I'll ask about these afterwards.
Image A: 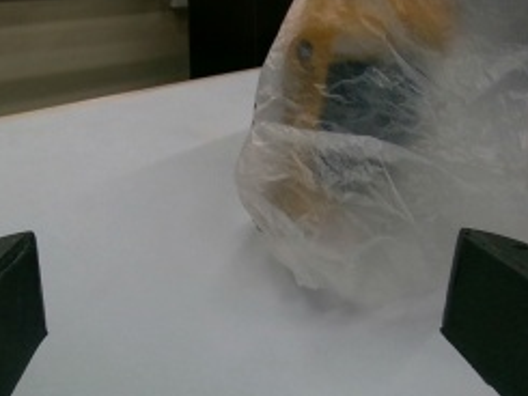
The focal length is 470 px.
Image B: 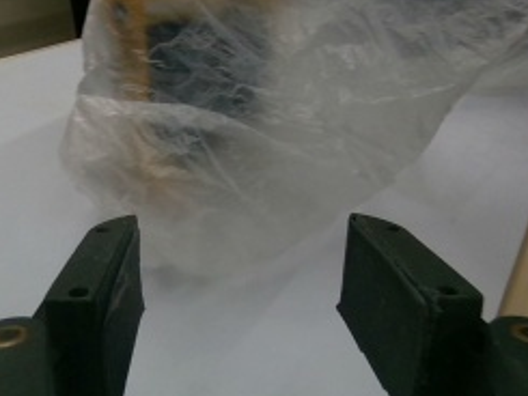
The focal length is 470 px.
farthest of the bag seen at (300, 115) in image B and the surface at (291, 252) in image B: the surface at (291, 252) in image B
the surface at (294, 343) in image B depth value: 205 mm
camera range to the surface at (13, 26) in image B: 1644 mm
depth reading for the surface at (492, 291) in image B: 249 mm
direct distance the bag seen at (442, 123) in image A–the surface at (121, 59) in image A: 1783 mm
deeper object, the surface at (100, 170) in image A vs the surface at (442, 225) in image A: the surface at (100, 170) in image A
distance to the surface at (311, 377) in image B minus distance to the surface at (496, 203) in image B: -133 mm
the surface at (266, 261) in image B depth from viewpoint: 248 mm
